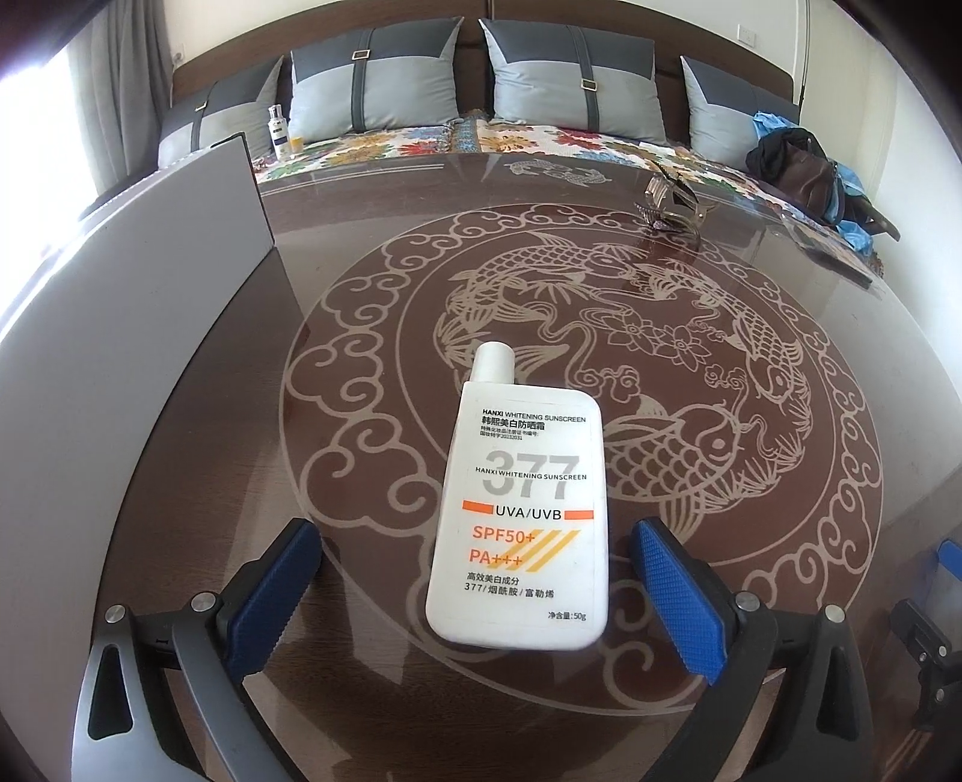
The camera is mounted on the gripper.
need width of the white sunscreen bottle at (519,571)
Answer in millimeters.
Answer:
That'd be about 48 mm.
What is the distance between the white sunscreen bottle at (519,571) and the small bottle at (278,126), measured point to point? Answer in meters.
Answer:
I'd say 1.086 m.
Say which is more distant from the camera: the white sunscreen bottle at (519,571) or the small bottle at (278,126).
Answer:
The farther one is the small bottle.
